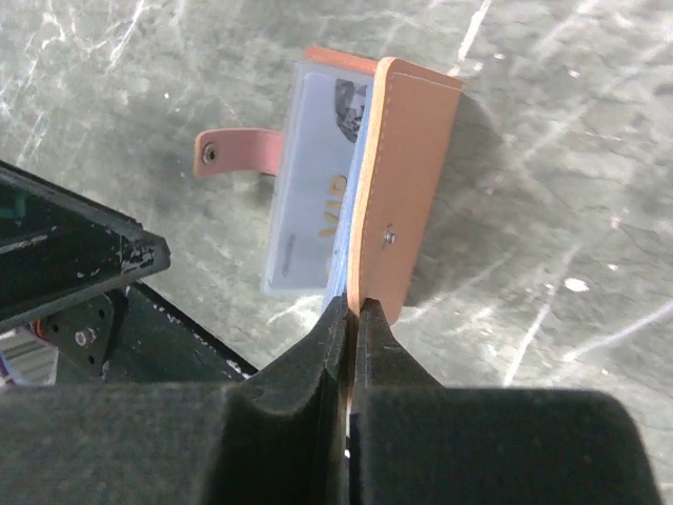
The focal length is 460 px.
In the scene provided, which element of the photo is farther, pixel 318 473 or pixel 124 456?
pixel 318 473

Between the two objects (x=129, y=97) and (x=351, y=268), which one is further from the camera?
(x=129, y=97)

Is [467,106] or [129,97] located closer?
[467,106]

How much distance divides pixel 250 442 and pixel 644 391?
0.622 feet

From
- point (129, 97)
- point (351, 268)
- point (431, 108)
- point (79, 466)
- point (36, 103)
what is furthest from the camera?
point (36, 103)

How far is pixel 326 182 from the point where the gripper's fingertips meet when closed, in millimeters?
54

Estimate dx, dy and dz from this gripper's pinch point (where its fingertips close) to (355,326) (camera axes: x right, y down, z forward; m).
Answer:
(-0.002, 0.001, -0.030)

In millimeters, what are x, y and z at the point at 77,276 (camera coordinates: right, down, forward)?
(-91, 8, 168)

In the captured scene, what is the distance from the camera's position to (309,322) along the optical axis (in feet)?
0.807

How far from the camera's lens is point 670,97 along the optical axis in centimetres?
15.0

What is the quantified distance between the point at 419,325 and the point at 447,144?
0.277ft

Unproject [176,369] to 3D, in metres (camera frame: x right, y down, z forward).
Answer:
(-0.103, 0.076, 0.303)

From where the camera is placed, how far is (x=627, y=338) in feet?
0.562

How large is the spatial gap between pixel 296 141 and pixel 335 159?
0.016 m

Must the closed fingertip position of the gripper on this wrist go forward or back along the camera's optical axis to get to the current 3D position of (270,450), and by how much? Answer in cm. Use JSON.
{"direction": "back", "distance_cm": 10.4}

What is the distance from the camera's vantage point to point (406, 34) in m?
0.192

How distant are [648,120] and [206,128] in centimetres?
20.9

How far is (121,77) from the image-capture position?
27.9 cm

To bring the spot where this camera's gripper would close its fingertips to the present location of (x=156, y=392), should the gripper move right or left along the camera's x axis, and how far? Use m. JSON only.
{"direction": "left", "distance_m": 0.020}

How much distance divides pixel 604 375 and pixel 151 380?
0.890 feet

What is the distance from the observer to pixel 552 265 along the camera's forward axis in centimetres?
18.0

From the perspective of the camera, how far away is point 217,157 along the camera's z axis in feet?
0.687

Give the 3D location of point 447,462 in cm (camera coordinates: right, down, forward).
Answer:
(0.7, 1.4, 2.9)

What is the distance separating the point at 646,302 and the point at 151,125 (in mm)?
268

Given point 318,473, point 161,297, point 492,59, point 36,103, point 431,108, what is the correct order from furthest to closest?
1. point 36,103
2. point 161,297
3. point 492,59
4. point 431,108
5. point 318,473

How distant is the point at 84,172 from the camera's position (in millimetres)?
312

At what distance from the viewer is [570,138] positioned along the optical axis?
0.552 ft
